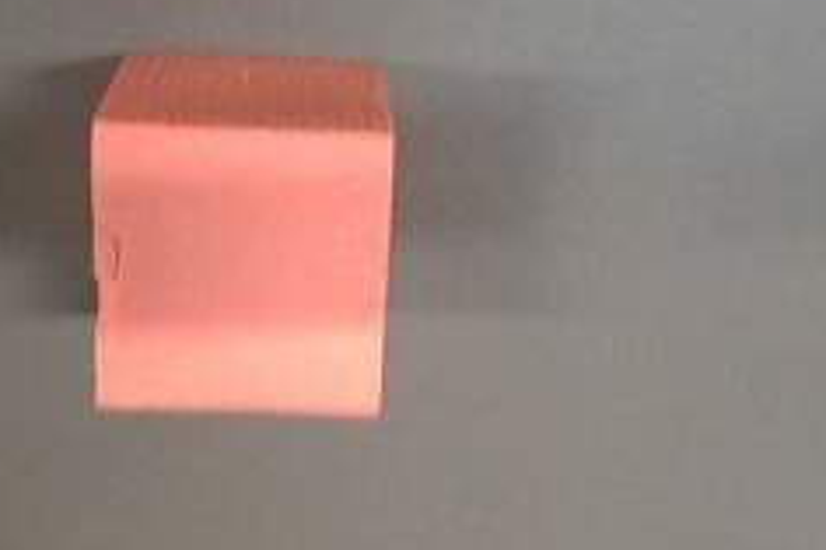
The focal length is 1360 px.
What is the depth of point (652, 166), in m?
0.329
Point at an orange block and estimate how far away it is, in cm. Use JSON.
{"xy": [236, 236], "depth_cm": 27.3}
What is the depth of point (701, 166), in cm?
32.9
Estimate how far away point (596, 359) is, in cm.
34.5
